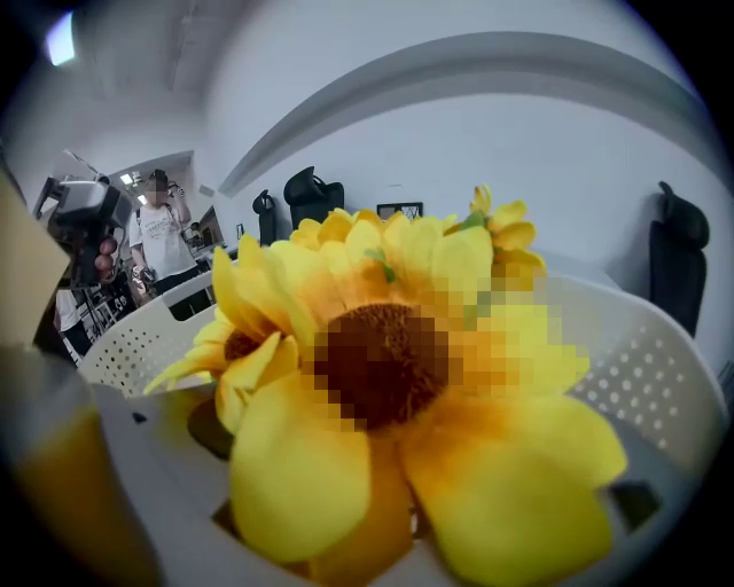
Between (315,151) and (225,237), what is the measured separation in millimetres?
2043

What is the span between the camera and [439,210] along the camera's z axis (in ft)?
2.032

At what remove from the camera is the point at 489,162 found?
0.426m

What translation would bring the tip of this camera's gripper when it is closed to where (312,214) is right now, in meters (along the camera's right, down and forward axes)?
(-0.247, -0.458, 0.741)

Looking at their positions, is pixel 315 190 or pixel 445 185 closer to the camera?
pixel 445 185

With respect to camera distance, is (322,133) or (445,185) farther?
(322,133)

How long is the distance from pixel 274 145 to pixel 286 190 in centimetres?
48.7

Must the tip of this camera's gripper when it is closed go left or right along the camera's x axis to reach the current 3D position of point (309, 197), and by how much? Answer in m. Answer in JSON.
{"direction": "left", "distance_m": 0.247}

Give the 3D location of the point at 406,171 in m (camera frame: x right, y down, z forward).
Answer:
(0.186, -0.493, 0.612)

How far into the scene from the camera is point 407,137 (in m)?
0.532

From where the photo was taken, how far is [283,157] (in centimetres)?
93.4

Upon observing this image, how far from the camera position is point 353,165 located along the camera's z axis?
28.47 inches

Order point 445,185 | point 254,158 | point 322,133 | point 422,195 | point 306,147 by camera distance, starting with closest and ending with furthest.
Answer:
point 445,185
point 422,195
point 322,133
point 306,147
point 254,158

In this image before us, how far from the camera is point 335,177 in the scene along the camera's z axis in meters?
0.810

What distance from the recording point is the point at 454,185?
538mm

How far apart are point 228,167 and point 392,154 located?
5.042 ft

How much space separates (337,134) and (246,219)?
1.522 metres

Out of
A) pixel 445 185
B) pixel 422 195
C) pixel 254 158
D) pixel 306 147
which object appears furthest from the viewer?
pixel 254 158

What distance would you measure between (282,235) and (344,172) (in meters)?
0.833

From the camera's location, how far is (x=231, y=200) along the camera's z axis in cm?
164.6

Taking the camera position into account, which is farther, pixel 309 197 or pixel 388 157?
pixel 309 197

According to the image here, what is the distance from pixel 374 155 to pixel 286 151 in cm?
68.3

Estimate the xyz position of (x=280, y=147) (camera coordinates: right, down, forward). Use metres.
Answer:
(-0.543, -0.977, 0.902)

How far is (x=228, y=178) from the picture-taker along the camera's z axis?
1.241m

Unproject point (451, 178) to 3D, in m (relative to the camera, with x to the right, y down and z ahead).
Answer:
(0.335, -0.423, 0.533)

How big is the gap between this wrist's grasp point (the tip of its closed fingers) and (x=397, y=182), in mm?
775
